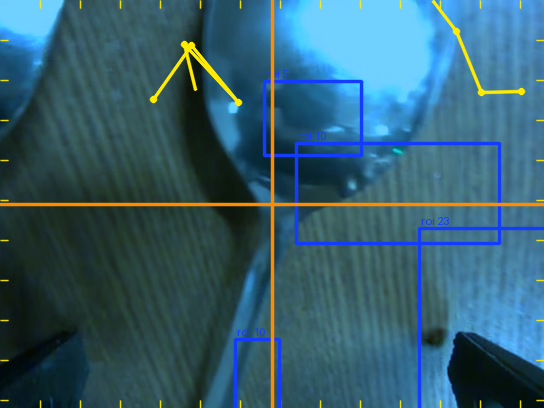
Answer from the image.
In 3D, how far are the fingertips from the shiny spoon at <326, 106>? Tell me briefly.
Around 6.1 cm to the shiny spoon at <326, 106>.
